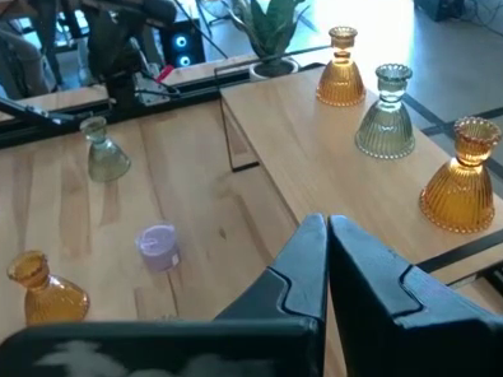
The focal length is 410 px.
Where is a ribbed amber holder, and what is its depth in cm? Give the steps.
Location: (456, 203)
Endpoints: (454, 230), (465, 118)
Apparent span = √((465 - 454)² + (230 - 118)²) = 113 px
Real span ≈ 10.0 cm
Distance = focal length × real span / apparent span = 410 × 10.0 / 113 = 36.3 cm
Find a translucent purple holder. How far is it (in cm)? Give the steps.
Location: (157, 241)
Endpoints: (153, 225), (162, 270)
Apparent span = √((162 - 153)² + (270 - 225)²) = 46 px
Real span ≈ 5.8 cm
Distance = focal length × real span / apparent span = 410 × 5.8 / 46 = 51.7 cm
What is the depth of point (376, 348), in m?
0.07
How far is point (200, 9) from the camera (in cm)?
317.2
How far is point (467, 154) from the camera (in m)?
0.35
